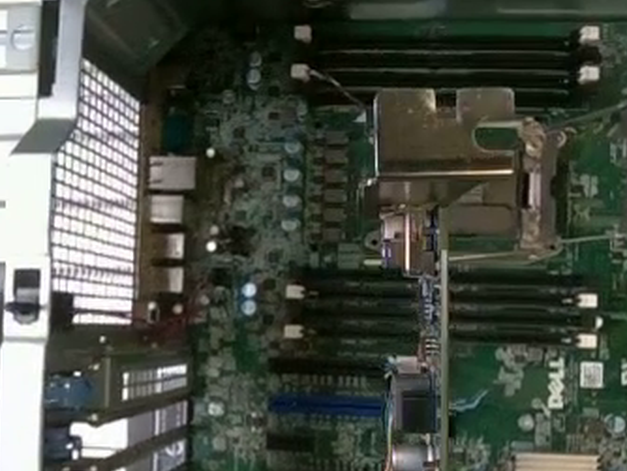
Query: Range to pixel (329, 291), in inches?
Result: Depth: 15.3 inches.
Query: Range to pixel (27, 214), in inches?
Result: Depth: 10.3 inches.
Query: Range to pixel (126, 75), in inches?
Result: Depth: 14.0 inches.
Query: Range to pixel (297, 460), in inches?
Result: Depth: 15.2 inches.
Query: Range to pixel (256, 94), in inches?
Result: Depth: 16.3 inches.
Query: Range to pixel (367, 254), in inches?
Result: Depth: 15.5 inches.
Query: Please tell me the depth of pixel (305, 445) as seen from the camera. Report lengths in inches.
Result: Its depth is about 15.1 inches.
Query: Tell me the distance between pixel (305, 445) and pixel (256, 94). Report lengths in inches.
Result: That's roughly 7.5 inches.
